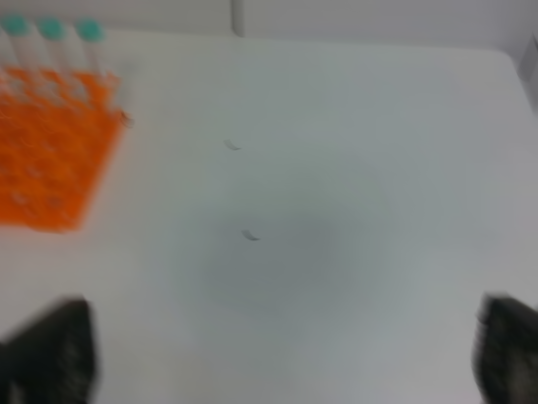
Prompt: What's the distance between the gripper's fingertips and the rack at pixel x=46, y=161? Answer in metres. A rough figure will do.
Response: 0.40 meters.

